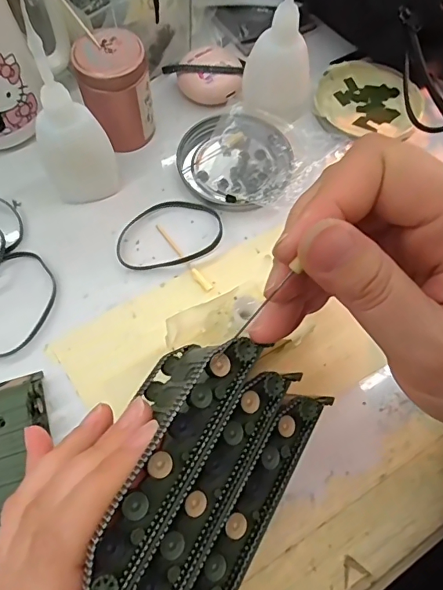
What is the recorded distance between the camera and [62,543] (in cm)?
12.6

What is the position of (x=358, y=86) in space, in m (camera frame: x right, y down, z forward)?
(0.108, -0.165, 0.358)

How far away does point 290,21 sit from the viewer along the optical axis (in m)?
0.279

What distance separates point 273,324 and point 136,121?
208 mm

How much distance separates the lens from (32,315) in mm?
272

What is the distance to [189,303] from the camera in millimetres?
276

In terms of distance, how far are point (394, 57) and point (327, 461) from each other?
28.9 cm

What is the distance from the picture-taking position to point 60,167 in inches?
10.96

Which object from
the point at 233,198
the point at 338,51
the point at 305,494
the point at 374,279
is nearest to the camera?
the point at 374,279

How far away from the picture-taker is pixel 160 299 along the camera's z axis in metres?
0.279

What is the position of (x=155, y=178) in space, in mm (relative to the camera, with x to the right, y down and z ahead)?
(-46, -82, 317)

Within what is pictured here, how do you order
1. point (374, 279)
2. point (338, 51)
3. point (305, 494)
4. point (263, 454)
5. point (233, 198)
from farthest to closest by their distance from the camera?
point (338, 51)
point (233, 198)
point (305, 494)
point (263, 454)
point (374, 279)

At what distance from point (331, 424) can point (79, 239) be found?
0.630 feet

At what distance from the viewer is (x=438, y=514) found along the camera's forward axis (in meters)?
0.234

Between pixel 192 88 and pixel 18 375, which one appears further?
pixel 192 88

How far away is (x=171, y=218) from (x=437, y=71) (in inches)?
9.18

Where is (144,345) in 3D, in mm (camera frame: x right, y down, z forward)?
(-46, 30, 268)

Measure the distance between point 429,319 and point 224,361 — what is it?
6.7 cm

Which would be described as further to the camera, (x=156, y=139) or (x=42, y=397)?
(x=156, y=139)

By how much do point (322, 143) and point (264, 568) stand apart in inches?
10.54

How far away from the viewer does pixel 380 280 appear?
0.133m

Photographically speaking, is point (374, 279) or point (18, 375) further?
point (18, 375)

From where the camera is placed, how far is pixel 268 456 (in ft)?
0.522
